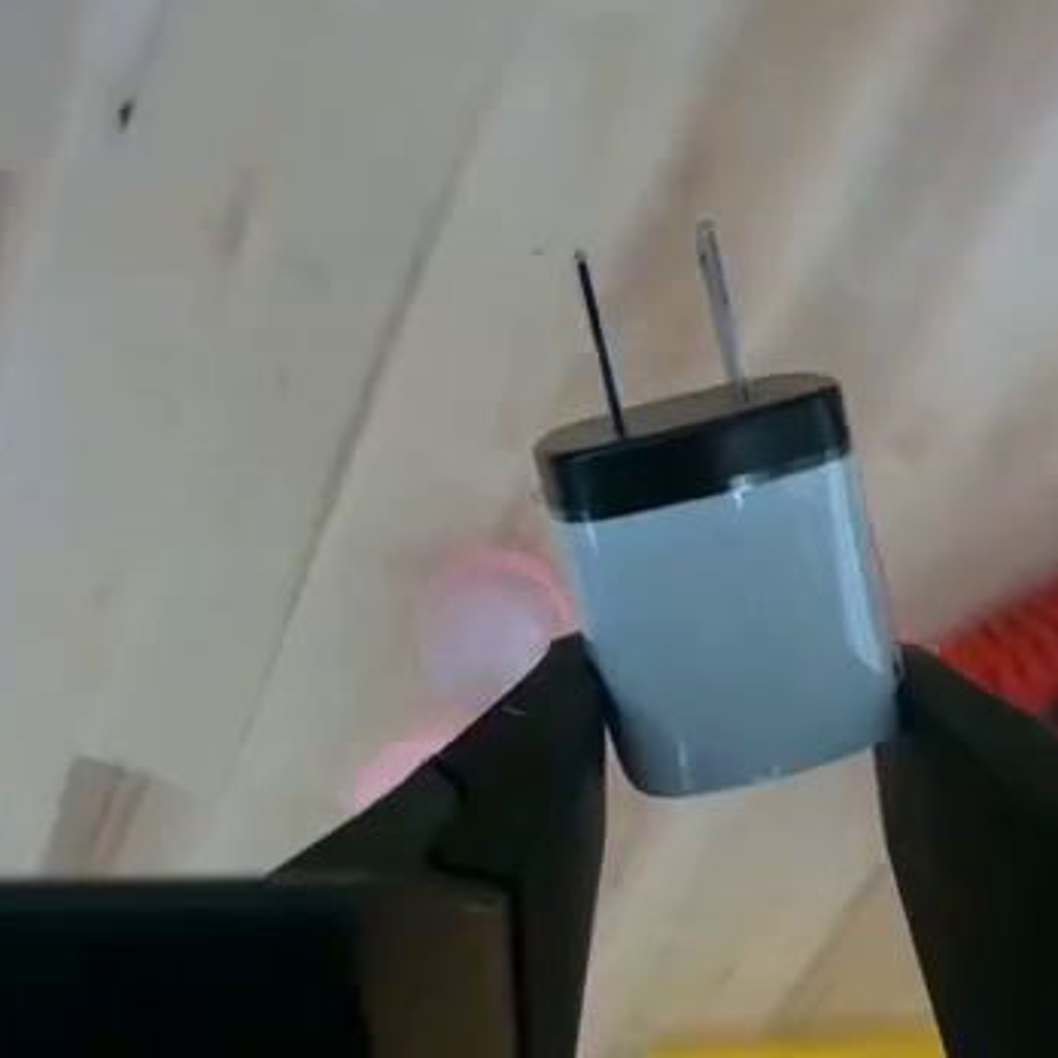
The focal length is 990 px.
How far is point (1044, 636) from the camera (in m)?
0.260
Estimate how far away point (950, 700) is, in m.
0.089
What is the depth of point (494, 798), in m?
0.069
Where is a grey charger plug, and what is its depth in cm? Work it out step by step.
Position in the image: (703, 494)
Endpoints: (553, 541), (856, 475)
Size in pixels = √((856 - 553)² + (541 - 475)²) = 310 px
True size ≈ 2.8 cm
Depth = focal length · true size / size in pixels = 990 · 2.8 / 310 = 8.9 cm
